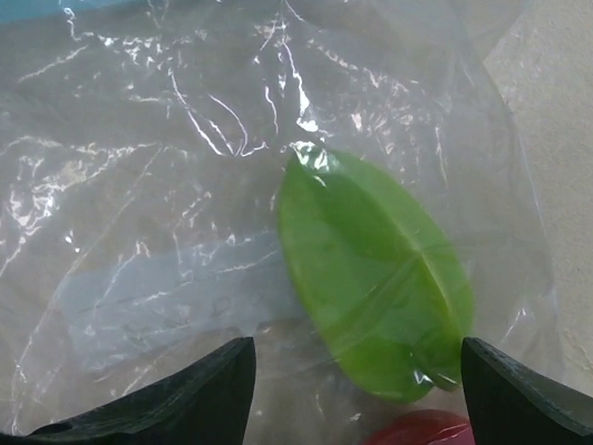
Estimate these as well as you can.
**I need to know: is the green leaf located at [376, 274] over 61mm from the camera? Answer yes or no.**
Yes.

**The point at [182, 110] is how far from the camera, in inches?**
Around 7.6in.

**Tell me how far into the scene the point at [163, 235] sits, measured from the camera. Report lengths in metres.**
Around 0.193m.

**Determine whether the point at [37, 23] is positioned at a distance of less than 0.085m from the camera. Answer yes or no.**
No.

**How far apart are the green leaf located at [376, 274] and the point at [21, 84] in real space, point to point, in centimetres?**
Around 14.6cm.

